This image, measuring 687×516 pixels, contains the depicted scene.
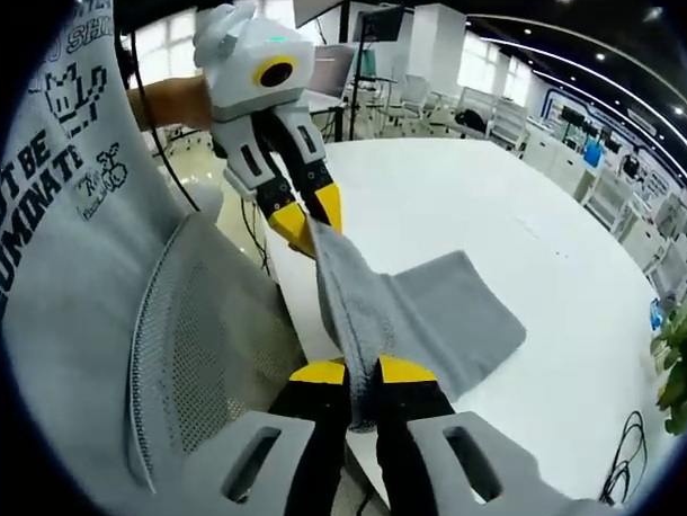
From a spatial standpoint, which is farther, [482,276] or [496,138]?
[496,138]

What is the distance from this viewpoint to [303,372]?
0.09m

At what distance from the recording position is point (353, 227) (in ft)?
1.43

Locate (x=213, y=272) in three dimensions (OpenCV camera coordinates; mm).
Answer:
(-135, 15, 220)

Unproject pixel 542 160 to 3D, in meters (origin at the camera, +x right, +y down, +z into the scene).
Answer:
(2.227, -1.092, 1.806)

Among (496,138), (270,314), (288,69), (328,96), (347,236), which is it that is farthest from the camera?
(496,138)

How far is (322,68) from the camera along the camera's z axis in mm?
723

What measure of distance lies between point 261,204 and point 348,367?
0.416ft

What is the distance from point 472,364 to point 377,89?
250.9cm

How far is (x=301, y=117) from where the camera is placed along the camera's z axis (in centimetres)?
17.9

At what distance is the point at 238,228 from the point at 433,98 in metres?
3.44

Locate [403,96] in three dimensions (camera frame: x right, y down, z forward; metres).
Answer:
(0.875, -2.421, 2.883)

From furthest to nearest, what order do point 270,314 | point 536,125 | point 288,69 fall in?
1. point 536,125
2. point 270,314
3. point 288,69

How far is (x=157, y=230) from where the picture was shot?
16.3 cm

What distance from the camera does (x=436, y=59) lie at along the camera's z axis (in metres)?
2.86

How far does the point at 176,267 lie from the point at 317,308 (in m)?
0.19

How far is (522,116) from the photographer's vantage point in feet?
5.99

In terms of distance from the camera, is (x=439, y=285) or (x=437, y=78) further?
(x=437, y=78)

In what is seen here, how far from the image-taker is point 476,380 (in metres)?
0.24

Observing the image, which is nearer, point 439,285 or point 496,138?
point 439,285

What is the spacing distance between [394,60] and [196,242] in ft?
17.63

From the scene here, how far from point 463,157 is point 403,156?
269mm

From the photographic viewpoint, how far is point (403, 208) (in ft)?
1.58
